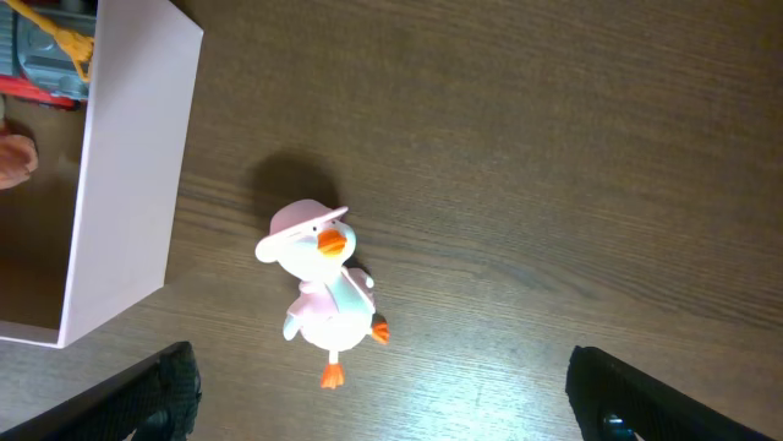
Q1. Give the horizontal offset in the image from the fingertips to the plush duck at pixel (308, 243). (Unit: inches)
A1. 2.0 inches left, approximately.

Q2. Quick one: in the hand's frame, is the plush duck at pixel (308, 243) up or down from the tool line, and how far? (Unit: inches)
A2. You'd move 1.7 inches down.

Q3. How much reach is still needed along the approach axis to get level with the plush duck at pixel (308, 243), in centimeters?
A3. Close to 14.5 centimeters.

